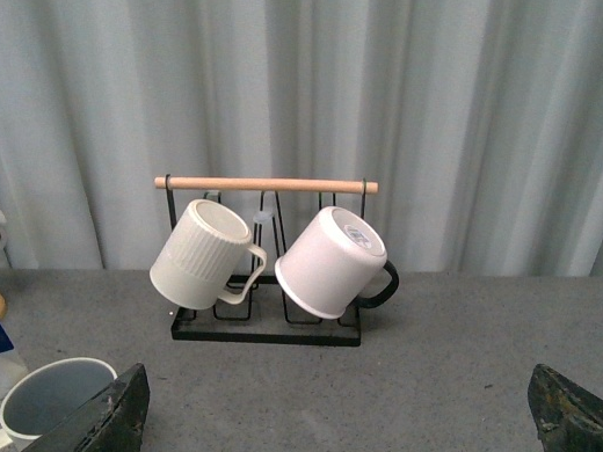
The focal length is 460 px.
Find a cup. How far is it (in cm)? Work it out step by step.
Location: (210, 240)
Opposite edges: (185, 306), (238, 215)
Apparent size = sqrt((238 - 185)^2 + (306 - 215)^2) = 105 px
Actual size ≈ 11.4 cm
Depth = focal length * actual size / apparent size = 460 * 11.4 / 105 = 49.9 cm
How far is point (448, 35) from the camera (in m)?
0.547
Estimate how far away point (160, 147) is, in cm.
59.8
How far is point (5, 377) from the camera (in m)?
0.362
